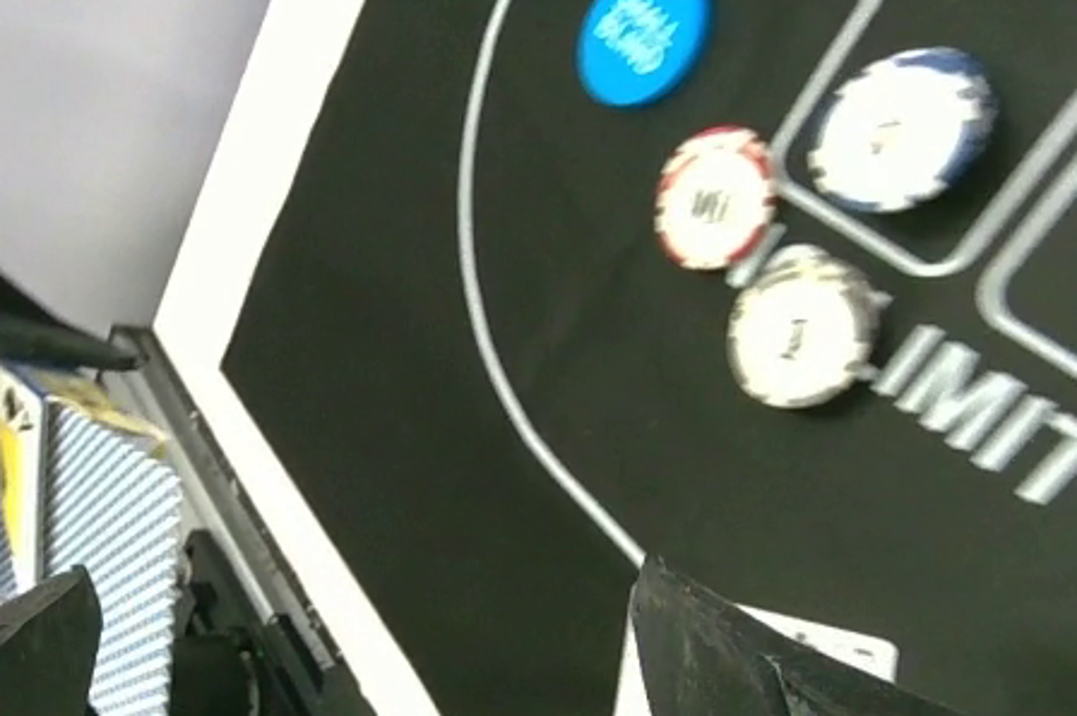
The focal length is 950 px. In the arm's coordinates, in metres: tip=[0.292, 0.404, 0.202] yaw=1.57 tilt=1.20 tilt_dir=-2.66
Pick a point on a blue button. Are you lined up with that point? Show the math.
Blue button: pixel (645, 25)
Where the gripper would land if lowered straight down: (879, 571)
Error right in the picture ≈ -0.061 m
Error up in the picture ≈ 0.188 m
Picture right, in the arm's axes = (cos(yaw), sin(yaw)) = (cos(1.57), sin(1.57)) = (0.001, 1.000)
Picture up, in the arm's axes = (-sin(yaw), cos(yaw)) = (-1.000, 0.001)
Move = error right × picture right + error up × picture up = -0.061 × (0.001, 1.000) + 0.188 × (-1.000, 0.001) = (-0.188, -0.061) m
New position = tip + move = (0.292, 0.404) + (-0.188, -0.061) = (0.104, 0.343) m
Distance to move = √((-0.188)² + (-0.061)²) = 0.198 m
Lined up (within 0.02 m)? 0.198 ≥ 0.02, so no
